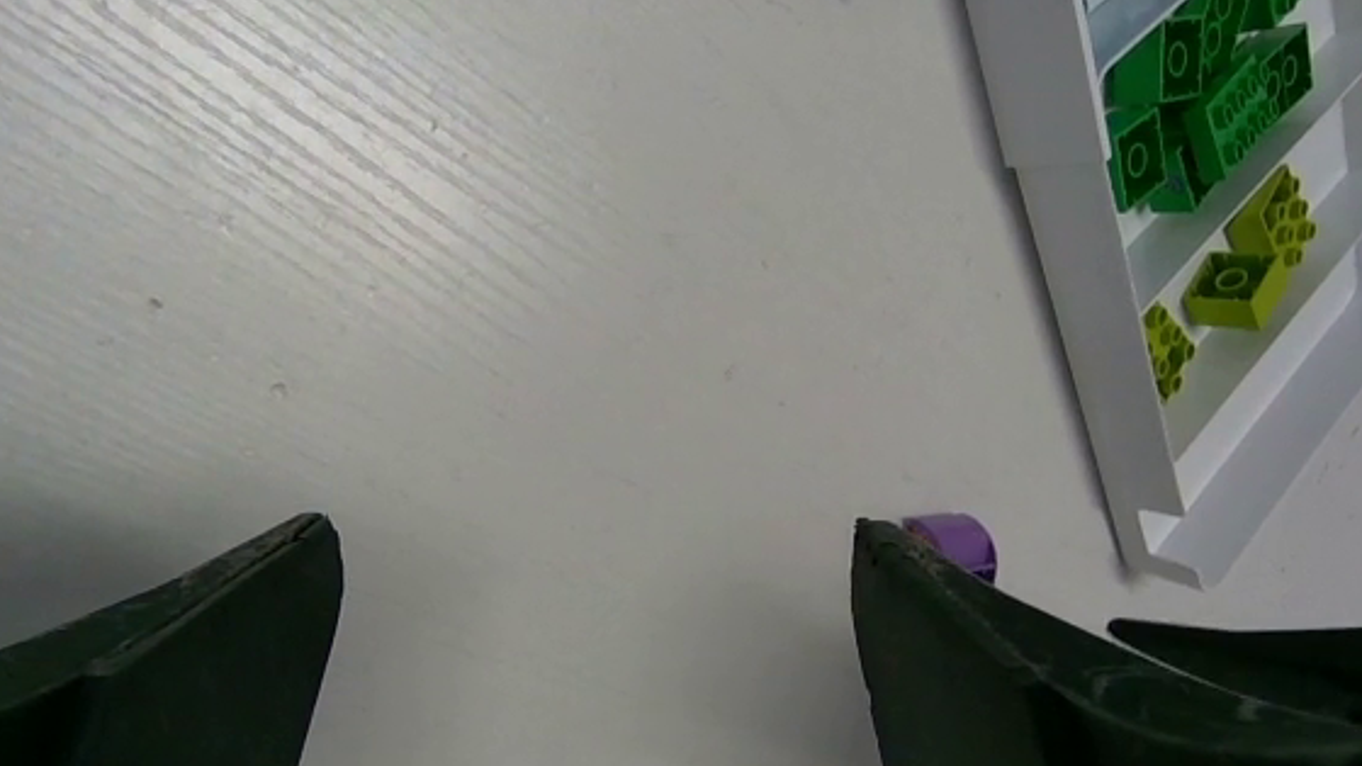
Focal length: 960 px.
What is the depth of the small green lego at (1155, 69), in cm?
35.4
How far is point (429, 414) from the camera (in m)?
0.26
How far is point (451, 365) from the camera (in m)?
0.26
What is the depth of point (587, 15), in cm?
26.6
